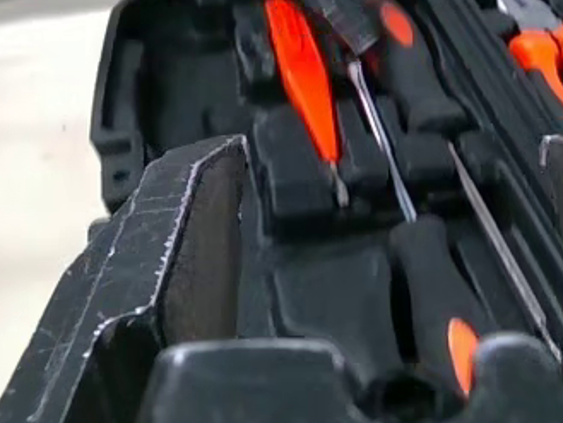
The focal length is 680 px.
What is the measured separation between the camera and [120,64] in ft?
0.84

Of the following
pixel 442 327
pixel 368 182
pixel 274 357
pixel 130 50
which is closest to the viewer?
pixel 274 357

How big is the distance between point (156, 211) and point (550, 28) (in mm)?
247

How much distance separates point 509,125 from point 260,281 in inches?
4.11

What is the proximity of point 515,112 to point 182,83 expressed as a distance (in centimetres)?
13.2

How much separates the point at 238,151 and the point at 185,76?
0.17 meters

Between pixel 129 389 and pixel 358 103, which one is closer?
pixel 129 389

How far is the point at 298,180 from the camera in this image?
0.23 meters

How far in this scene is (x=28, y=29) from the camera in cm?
32.3

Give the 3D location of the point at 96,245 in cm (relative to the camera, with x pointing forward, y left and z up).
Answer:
(7.2, 1.9, -0.3)

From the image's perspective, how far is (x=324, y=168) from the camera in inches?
8.99

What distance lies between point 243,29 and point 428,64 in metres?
0.08

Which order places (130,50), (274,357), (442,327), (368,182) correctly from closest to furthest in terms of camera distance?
1. (274,357)
2. (442,327)
3. (368,182)
4. (130,50)

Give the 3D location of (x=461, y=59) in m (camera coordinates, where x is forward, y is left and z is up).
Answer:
(0.257, -0.071, 0.060)

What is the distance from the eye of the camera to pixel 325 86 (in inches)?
9.88

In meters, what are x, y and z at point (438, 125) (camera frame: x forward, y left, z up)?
(0.238, -0.057, 0.031)

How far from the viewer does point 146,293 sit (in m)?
0.07

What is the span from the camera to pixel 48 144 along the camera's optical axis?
0.27 metres

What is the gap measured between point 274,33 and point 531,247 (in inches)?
5.28

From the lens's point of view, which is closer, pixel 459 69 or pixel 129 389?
pixel 129 389

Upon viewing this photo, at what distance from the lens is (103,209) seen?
0.24 m

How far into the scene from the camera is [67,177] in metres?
0.26
